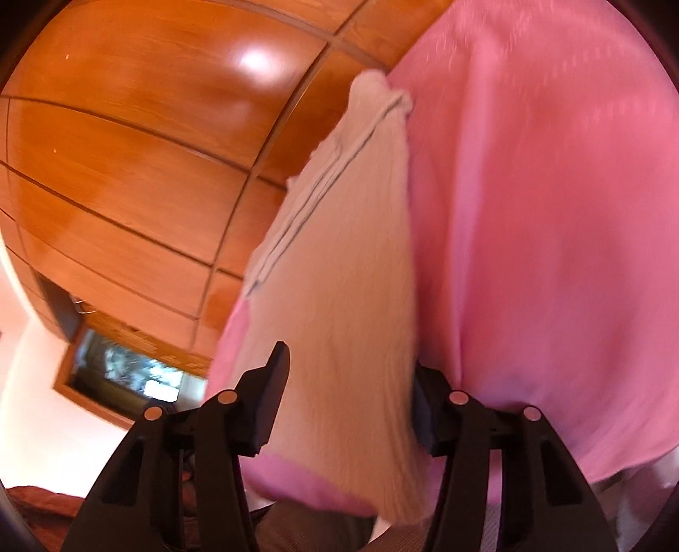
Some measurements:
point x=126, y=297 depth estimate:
95.4 centimeters
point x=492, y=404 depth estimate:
8.0 centimeters
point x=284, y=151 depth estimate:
57.3 centimeters
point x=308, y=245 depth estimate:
28.2 centimeters
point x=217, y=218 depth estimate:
70.3 centimeters
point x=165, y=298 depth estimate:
96.5 centimeters
